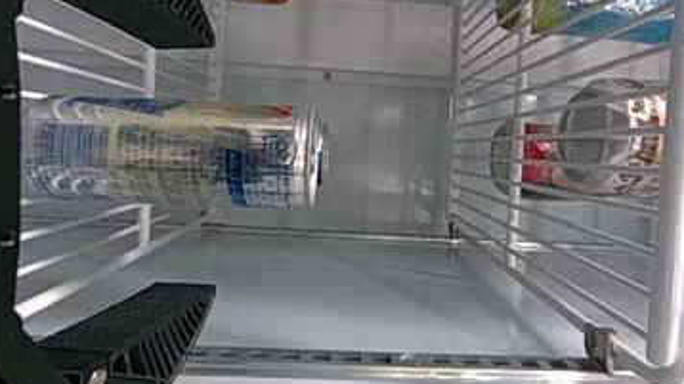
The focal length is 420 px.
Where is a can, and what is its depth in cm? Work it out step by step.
Pixel: (201, 155)
Edges: (171, 203), (176, 102)
Span in pixels = √((176 − 171)² + (203 − 102)²) = 101 px
Real span ≈ 4.9 cm
Depth = focal length × real span / span in pixels = 420 × 4.9 / 101 = 20.4 cm
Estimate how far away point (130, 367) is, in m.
0.122
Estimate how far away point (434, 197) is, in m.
0.491
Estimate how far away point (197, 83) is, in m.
0.458
